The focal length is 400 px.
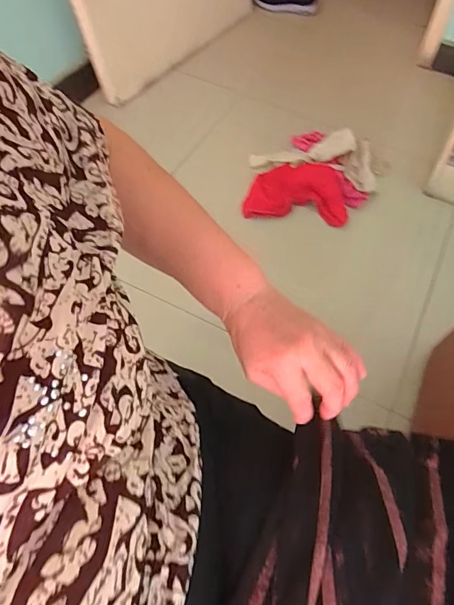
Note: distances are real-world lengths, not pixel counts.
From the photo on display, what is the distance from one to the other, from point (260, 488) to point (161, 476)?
0.097m

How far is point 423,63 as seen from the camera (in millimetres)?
1433

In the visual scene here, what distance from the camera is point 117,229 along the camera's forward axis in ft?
0.849

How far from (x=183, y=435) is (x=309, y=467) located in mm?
119

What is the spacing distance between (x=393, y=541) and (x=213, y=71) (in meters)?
1.490

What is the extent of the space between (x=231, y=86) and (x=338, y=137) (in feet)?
1.575

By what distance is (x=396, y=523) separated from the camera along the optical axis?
0.333m

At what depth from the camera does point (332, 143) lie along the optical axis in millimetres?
1103

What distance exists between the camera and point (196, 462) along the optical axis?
0.320 m

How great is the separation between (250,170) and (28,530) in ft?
3.654

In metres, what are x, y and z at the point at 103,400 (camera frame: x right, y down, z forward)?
(-0.058, 0.046, 0.212)

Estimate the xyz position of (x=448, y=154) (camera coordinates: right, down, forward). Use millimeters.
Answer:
(627, -420, 1013)

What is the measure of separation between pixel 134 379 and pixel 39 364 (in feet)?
0.181

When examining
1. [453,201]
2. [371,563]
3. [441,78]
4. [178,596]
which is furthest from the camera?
[441,78]

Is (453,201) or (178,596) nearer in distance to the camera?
(178,596)

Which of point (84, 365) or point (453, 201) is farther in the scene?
point (453, 201)

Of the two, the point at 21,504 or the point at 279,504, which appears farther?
the point at 279,504

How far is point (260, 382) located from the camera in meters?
0.382

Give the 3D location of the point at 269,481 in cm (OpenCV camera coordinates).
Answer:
(4.1, 15.3, 36.1)

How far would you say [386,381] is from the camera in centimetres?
84.1

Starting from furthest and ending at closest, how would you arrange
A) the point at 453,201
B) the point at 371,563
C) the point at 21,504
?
the point at 453,201 > the point at 371,563 > the point at 21,504

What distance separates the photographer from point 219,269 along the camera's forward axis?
0.387m

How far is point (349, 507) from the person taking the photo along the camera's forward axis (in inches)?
13.90
